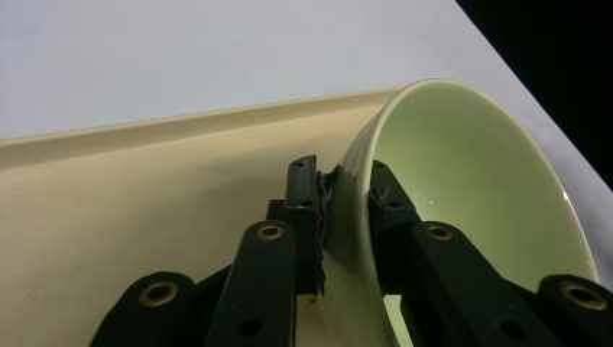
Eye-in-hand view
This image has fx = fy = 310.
From the viewpoint of this shot, is the green bowl at <469, 174> under 10 centimeters away? Reply YES or NO.
NO
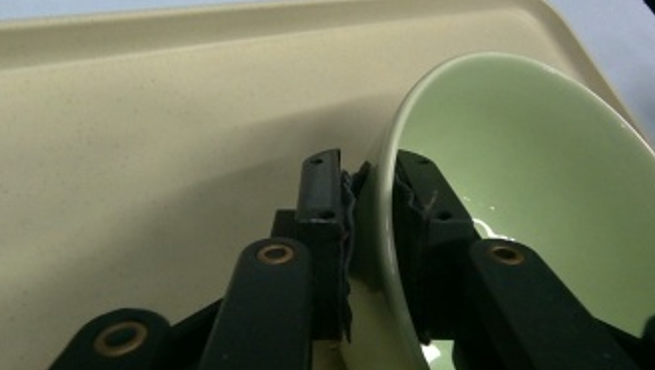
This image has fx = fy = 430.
From the viewpoint of this shot, is the tray at <102, 134> under 20 centimeters away? Reply YES or NO.
YES
